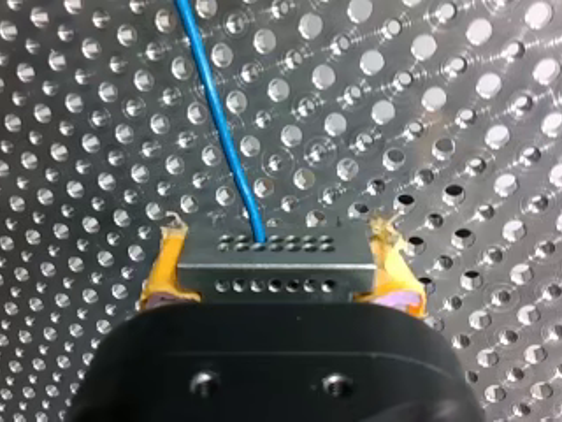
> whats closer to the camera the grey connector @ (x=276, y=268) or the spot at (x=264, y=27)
the grey connector @ (x=276, y=268)
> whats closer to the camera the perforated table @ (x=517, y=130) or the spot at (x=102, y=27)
the perforated table @ (x=517, y=130)
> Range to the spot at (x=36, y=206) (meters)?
0.285 m
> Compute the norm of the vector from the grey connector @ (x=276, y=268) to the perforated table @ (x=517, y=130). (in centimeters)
13.9 cm
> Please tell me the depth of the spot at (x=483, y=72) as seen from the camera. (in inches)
7.9 in
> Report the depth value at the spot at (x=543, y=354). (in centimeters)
23.4 cm
